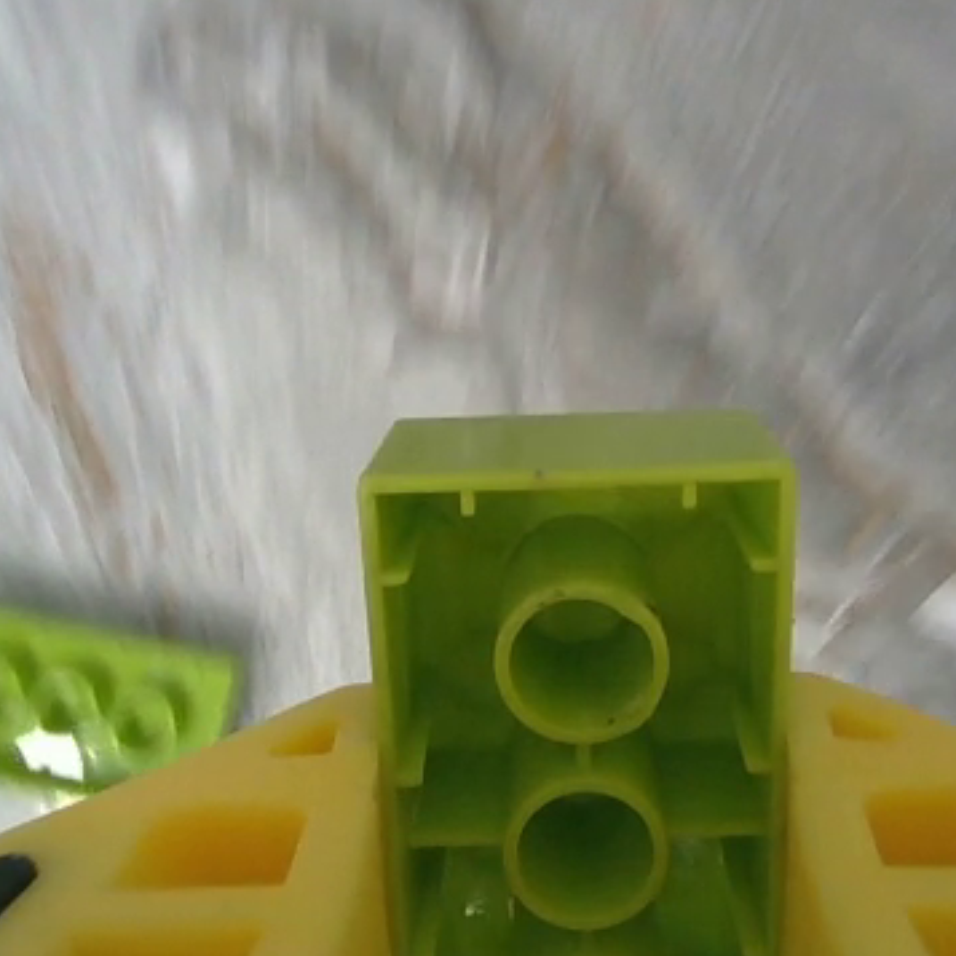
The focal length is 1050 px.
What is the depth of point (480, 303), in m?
0.231
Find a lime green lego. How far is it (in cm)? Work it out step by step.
Position in the image: (579, 579)
Endpoints: (378, 697), (783, 697)
Span in the image = 783 - 378 = 405 px
True span ~ 3.0 cm
Distance from the camera = focal length * true span / span in the image = 1050 * 3.0 / 405 = 7.8 cm
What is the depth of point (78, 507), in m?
0.225
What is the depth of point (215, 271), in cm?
23.3
